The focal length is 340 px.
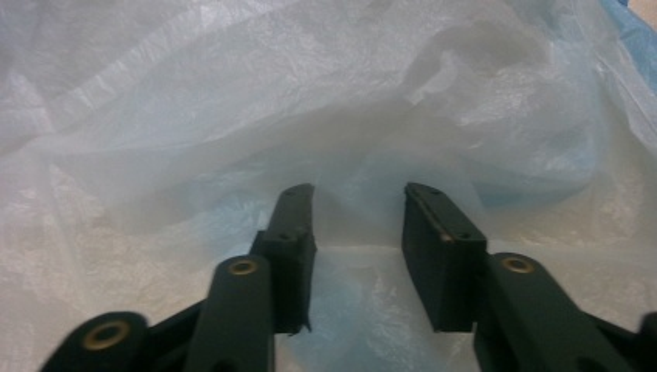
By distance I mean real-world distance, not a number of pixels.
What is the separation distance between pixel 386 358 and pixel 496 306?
3.9cm

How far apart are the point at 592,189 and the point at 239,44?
0.165m

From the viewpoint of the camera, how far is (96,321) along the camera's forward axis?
0.057 m

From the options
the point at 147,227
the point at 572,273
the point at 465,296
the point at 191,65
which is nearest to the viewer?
the point at 465,296

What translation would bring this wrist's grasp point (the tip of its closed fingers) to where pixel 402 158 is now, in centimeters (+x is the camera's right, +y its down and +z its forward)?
(1.8, -1.6, 0.9)

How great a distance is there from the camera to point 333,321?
93 millimetres

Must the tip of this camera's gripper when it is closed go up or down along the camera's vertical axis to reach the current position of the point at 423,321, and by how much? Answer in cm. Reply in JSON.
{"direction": "down", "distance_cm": 3.1}

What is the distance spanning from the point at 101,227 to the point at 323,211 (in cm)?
8.4

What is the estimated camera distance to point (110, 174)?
0.138 m

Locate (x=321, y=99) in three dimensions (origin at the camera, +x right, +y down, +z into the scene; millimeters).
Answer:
(-3, -35, 138)

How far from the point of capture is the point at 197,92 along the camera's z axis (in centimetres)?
16.4

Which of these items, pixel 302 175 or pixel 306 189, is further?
pixel 302 175

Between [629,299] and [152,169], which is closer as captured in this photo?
[629,299]

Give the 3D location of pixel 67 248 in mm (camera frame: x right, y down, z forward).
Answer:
(-93, 22, 120)

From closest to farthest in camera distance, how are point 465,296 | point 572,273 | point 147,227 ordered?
1. point 465,296
2. point 572,273
3. point 147,227

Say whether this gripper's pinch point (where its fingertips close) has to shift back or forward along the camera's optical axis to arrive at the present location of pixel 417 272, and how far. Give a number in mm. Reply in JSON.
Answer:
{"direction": "back", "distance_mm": 23}

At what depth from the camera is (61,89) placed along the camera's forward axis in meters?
0.174

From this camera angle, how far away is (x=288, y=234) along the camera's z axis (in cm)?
7.7

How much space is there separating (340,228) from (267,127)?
0.050 meters

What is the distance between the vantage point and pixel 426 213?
86 millimetres

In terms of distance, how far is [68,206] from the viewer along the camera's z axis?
0.132 metres

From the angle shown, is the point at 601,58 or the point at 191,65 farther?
the point at 191,65

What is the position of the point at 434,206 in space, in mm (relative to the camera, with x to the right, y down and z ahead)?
(28, 5, 88)

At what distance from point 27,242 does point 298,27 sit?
0.147 m

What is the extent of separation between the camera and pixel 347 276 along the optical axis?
10.2cm

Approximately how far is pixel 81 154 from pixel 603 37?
23.6 centimetres

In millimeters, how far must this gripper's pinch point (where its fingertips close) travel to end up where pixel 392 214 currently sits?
14
